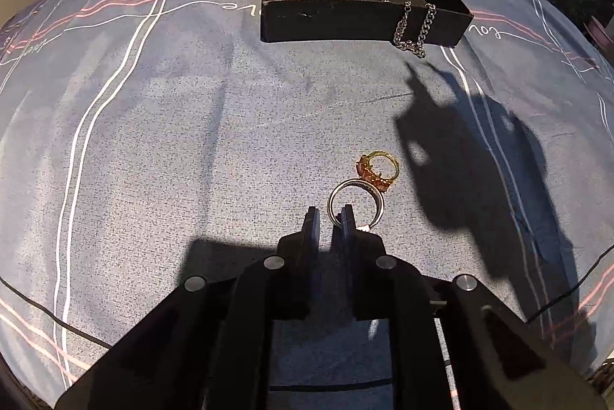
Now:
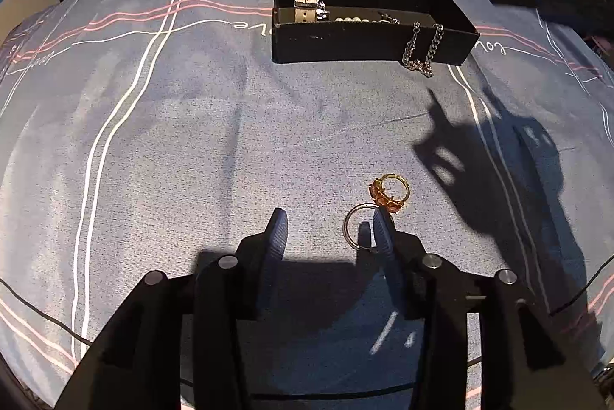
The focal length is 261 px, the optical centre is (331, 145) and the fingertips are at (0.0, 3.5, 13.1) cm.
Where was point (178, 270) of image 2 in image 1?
[156, 249]
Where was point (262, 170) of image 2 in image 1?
[245, 145]
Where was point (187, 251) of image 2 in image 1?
[165, 229]
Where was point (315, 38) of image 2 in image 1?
[304, 16]
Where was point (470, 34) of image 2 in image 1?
[463, 15]
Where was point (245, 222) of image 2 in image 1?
[225, 199]
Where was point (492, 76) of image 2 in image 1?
[486, 59]
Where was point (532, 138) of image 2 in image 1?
[527, 121]
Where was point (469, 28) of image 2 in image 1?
[463, 9]
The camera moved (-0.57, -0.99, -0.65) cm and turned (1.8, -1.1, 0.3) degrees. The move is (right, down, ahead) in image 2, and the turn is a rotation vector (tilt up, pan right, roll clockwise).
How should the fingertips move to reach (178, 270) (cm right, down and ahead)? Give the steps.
In image 1: (156, 249)
Lens distortion: too large to triangulate
Estimated depth ~ 11.3 cm
Right of the camera ~ -8.4 cm
Down from the camera ~ 6.8 cm
Offset = (right, down, depth) - fingertips = (-8.4, 6.8, 11.3) - (0.0, 3.5, 13.1) = (-8.4, 3.3, -1.8) cm
Would closing now pinch that exact spot? no
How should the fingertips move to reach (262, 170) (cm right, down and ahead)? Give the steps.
In image 1: (245, 145)
Lens distortion: small
Corrected for the turn = (245, 145) rotated by (-1.8, 1.1, -0.3) degrees = (251, 154)
Shift in y = 154 - 170 = -16 px
Pixels from centre = 154 - 145 = 9 px
Depth = (focal length * move down - pixels from centre * move ahead) / shift = (261 * (-0.99) - 9 * (-0.65)) / (-16) = (-258.39 - (-5.85)) / (-16) = -252.54 / (-16) = 15.8 cm
Right of the camera = (x - centre x) * depth / focal length = (262 - 331) * 15.8 / 261 = -4.2 cm
Down from the camera = (y - centre y) * depth / focal length = (170 - 145) * 15.8 / 261 = 1.5 cm
Offset = (right, down, depth) - fingertips = (-4.2, 1.5, 15.8) - (0.0, 3.5, 13.1) = (-4.2, -2.0, 2.7) cm
Would closing now pinch that exact spot? no
